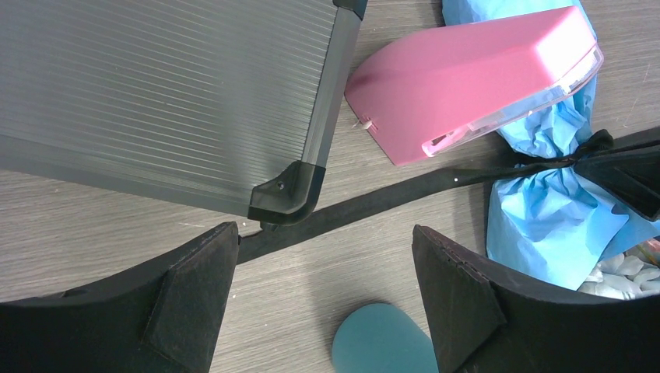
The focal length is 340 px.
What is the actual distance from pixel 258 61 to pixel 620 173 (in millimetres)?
338

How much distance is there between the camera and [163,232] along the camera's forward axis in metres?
0.312

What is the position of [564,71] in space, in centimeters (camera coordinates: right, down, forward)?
(12.6, -6.2, 17.8)

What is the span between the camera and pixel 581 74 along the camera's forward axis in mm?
181

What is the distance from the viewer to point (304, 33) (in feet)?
0.762

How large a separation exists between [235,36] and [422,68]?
0.434 feet

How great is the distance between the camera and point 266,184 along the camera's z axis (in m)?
0.236

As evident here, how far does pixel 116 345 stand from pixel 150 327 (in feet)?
0.040

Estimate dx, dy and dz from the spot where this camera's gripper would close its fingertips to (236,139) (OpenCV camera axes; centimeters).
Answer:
(-6.0, -5.1, 7.8)

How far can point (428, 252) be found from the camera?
12.5 centimetres

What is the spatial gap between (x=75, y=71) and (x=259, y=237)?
0.656 feet

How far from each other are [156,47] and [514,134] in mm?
342

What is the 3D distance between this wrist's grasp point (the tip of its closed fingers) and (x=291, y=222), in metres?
0.106

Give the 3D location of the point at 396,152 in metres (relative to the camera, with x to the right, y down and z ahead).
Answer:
(0.069, -0.036, 0.347)

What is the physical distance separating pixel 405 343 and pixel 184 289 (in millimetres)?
256

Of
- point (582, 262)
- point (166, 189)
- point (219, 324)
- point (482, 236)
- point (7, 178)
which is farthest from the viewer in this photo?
point (482, 236)

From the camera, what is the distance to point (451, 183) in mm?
393

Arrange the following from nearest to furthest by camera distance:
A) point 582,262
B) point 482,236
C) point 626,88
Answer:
1. point 582,262
2. point 482,236
3. point 626,88

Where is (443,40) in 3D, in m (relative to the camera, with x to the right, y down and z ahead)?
(0.084, -0.109, 0.247)

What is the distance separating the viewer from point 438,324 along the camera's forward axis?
0.114 meters

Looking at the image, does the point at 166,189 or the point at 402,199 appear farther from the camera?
the point at 402,199

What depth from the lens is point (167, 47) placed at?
21.1cm

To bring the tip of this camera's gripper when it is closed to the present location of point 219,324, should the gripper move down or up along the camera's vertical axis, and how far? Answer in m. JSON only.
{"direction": "down", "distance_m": 0.033}

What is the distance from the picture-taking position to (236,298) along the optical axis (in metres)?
0.335

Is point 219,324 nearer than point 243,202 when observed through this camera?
Yes

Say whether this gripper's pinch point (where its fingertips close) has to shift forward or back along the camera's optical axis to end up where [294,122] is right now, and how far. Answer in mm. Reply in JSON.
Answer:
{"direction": "forward", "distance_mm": 88}

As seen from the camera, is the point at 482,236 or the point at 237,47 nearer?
the point at 237,47
